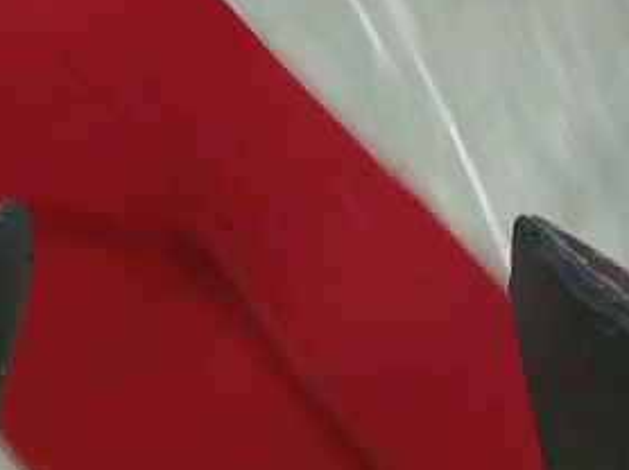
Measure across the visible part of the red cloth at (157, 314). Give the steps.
True size ≈ 22.8 cm
Endpoints: (7, 437), (361, 149)
Size in pixels = √((361 - 7)² + (437 - 149)²) = 456 px
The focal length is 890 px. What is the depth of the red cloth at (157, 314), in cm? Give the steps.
Distance = focal length · true size / size in pixels = 890 · 22.8 / 456 = 44.5 cm
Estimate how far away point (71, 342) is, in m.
0.40
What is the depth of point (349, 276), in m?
0.45
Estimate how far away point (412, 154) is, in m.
0.50
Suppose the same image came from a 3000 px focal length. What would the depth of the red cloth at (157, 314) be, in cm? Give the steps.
Distance = focal length · true size / size in pixels = 3000 · 22.8 / 456 = 150.0 cm
